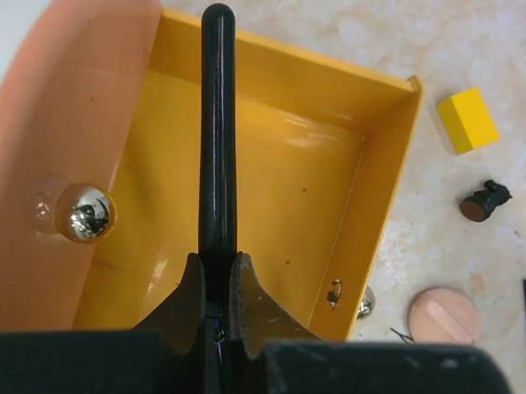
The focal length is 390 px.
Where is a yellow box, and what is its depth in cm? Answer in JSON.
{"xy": [463, 110], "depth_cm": 32.4}
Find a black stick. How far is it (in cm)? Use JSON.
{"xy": [525, 283], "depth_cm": 33.2}
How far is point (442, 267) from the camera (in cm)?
33.9
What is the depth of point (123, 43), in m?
0.156
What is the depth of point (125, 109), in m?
0.172
